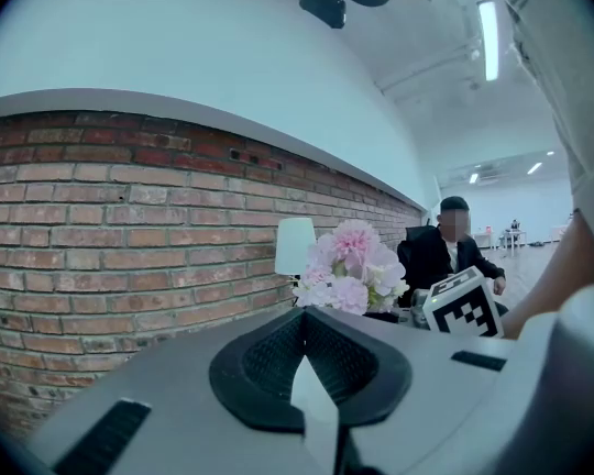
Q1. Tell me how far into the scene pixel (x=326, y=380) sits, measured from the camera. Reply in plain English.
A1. The distance from the camera to pixel (x=326, y=380) comes out to 8.1 cm.

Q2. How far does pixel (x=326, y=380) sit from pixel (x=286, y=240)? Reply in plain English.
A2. The real-world distance between pixel (x=286, y=240) and pixel (x=326, y=380) is approximately 44.5 cm.

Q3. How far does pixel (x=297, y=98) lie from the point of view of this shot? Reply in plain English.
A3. Relative to the camera, pixel (x=297, y=98) sits at a depth of 54.8 cm.

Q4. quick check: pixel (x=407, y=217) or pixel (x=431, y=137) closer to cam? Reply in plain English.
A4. Looking at pixel (x=407, y=217) and pixel (x=431, y=137), the camera sits closer to pixel (x=407, y=217).

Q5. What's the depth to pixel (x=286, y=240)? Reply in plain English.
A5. Along the camera's viewing axis, pixel (x=286, y=240) is 51.6 cm out.

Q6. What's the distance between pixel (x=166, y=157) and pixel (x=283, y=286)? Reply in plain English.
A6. The estimated distance from pixel (x=283, y=286) to pixel (x=166, y=157) is 59.9 cm.

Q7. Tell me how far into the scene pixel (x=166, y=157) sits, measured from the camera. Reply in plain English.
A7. Relative to the camera, pixel (x=166, y=157) sits at a depth of 39.6 cm.

